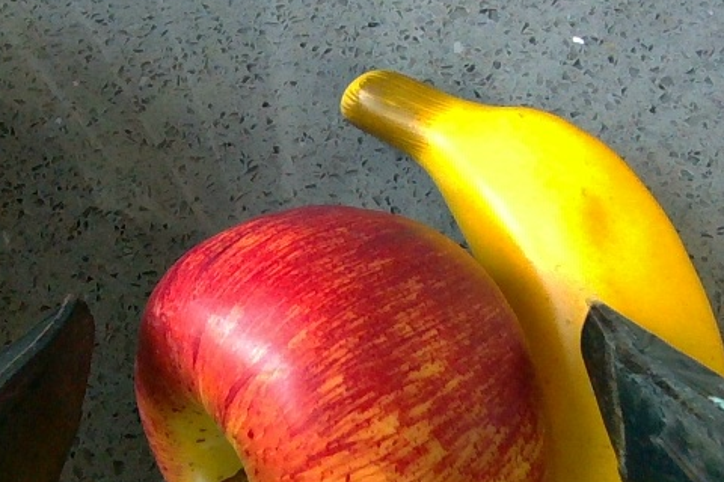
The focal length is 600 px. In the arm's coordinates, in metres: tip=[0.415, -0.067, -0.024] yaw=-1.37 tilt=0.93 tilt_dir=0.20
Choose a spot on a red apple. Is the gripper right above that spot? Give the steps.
Red apple: pixel (353, 383)
Going straight down, the gripper lands at: (329, 320)
Offset right in the picture ~ 0.001 m
Offset up in the picture ~ -0.012 m
Picture right, in the arm's axes = (cos(yaw), sin(yaw)) = (cos(-1.37), sin(-1.37)) = (0.199, -0.980)
Picture up, in the arm's axes = (-sin(yaw), cos(yaw)) = (0.980, 0.199)
Move = offset right * picture right + offset up * picture up = 0.001 * (0.199, -0.980) + (-0.012) * (0.980, 0.199) = (-0.012, -0.003) m
New position = tip + move = (0.415, -0.067) + (-0.012, -0.003) = (0.403, -0.070) m
Distance to move = sqrt((-0.012)**2 + (-0.003)**2) = 0.012 m
Lined up (within 0.02 m)? 0.012 < 0.02, so yes
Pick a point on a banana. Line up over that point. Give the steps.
Banana: pixel (549, 232)
Going straight down, the gripper lands at: (329, 320)
Offset right in the picture ~ 0.049 m
Offset up in the picture ~ 0.023 m
Picture right, in the arm's axes = (cos(yaw), sin(yaw)) = (cos(-1.37), sin(-1.37)) = (0.199, -0.980)
Picture up, in the arm's axes = (-sin(yaw), cos(yaw)) = (0.980, 0.199)
Move = offset right * picture right + offset up * picture up = 0.049 * (0.199, -0.980) + 0.023 * (0.980, 0.199) = (0.032, -0.043) m
New position = tip + move = (0.415, -0.067) + (0.032, -0.043) = (0.447, -0.110) m
Distance to move = sqrt(0.032**2 + (-0.043)**2) = 0.054 m
Lined up already (within 0.02 m)? 0.054 >= 0.02, so no
